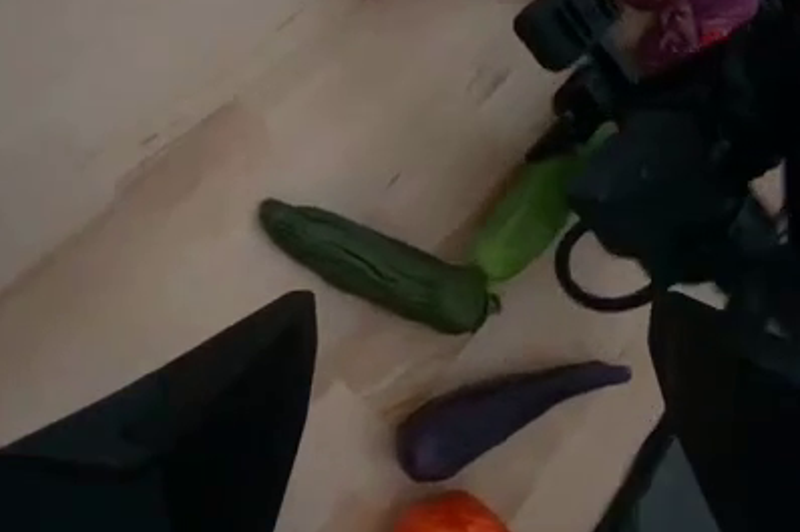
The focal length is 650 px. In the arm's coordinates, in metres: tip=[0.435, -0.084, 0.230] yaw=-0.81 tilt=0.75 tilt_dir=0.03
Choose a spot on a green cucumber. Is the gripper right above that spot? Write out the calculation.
Green cucumber: pixel (433, 292)
Where the gripper would land: (193, 328)
Offset right in the picture ≈ 0.112 m
Offset up in the picture ≈ 0.019 m
Picture right, in the arm's axes = (cos(yaw), sin(yaw)) = (cos(-0.81), sin(-0.81)) = (0.689, -0.724)
Picture up, in the arm's axes = (-sin(yaw), cos(yaw)) = (0.724, 0.689)
Move = offset right · picture right + offset up · picture up = 0.112 · (0.689, -0.724) + 0.019 · (0.724, 0.689) = (0.091, -0.068) m
Goal = tip + move = (0.435, -0.084) + (0.091, -0.068) = (0.526, -0.152) m
Length of the move = √(0.091² + (-0.068)²) = 0.114 m
Lined up (within 0.02 m)? 0.114 ≥ 0.02, so no
